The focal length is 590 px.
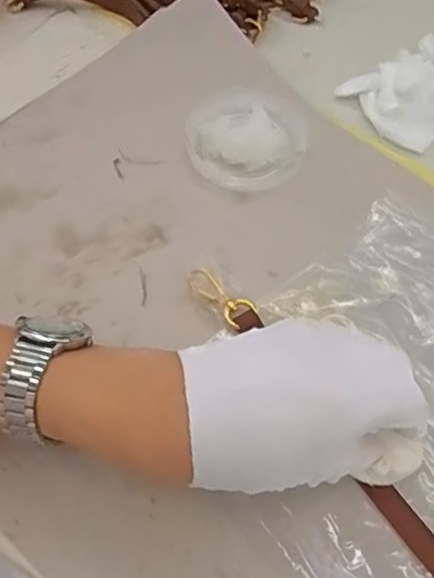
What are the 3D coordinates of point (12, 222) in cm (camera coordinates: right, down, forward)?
(-15.6, -5.0, 46.5)

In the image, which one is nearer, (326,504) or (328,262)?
(326,504)

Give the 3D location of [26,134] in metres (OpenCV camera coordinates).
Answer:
(-0.153, -0.124, 0.493)

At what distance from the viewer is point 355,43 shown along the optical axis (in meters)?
0.577

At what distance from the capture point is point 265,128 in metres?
0.502

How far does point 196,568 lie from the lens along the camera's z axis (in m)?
0.323

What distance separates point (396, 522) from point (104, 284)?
10.07 inches

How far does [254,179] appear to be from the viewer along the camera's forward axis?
19.13 inches

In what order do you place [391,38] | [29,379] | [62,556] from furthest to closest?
[391,38], [62,556], [29,379]

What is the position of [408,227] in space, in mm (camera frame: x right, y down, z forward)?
(144, -46, 435)

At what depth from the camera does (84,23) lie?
60.7 cm

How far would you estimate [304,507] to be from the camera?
1.105 feet

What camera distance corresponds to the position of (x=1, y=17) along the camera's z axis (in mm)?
624

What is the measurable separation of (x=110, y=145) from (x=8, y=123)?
8.5cm

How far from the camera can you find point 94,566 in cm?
32.6

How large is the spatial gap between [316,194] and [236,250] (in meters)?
0.082

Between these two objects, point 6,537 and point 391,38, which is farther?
point 391,38

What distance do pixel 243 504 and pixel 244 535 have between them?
0.018 m

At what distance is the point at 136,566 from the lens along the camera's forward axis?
32.6cm

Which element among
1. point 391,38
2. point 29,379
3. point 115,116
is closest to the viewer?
point 29,379

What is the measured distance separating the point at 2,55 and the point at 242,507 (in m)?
0.488

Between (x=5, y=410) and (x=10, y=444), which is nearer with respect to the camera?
(x=5, y=410)

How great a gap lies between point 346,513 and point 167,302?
0.189 meters
